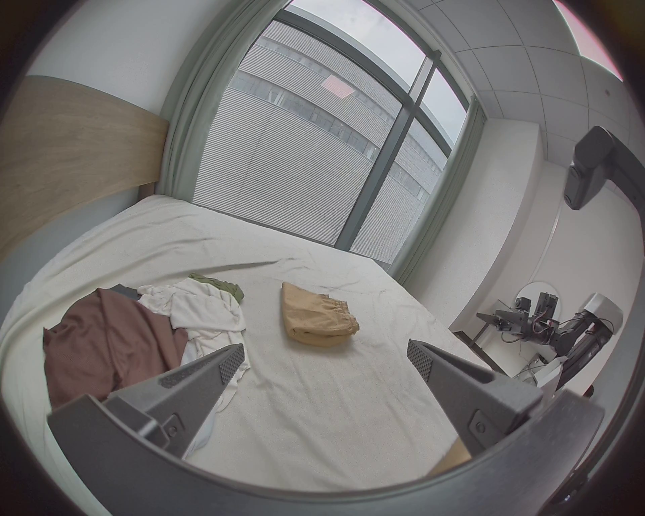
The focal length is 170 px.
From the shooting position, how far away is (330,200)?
1.485 m

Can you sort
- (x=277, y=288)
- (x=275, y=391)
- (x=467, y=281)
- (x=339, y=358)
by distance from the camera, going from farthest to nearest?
(x=467, y=281) > (x=277, y=288) > (x=339, y=358) > (x=275, y=391)

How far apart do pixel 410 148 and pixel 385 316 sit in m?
1.662

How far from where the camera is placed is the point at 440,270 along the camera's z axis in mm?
1821

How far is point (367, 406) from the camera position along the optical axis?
34.3cm

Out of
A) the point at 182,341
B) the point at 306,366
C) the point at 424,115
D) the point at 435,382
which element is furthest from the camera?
the point at 424,115

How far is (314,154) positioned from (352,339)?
130.7 centimetres

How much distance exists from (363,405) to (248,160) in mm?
1446

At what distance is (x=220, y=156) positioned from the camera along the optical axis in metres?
0.998

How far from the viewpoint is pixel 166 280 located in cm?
38.6

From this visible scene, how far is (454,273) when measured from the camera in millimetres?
1688

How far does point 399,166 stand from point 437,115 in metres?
0.822

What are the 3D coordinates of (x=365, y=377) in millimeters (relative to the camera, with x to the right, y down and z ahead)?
(125, 339, 431)

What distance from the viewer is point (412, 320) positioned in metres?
0.885

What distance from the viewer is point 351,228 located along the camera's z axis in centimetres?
160.0

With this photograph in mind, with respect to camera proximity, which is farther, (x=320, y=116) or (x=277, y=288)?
(x=320, y=116)

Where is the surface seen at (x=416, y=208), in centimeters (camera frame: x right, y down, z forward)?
(109.0, -58.7, 182.3)

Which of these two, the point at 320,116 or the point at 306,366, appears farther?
the point at 320,116

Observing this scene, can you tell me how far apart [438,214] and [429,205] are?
0.698 ft

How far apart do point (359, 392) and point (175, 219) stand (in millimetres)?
1028

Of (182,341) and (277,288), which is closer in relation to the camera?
(182,341)

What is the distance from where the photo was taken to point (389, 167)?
139.6 centimetres

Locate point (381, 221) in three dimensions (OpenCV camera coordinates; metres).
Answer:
(0.609, -0.379, 1.715)
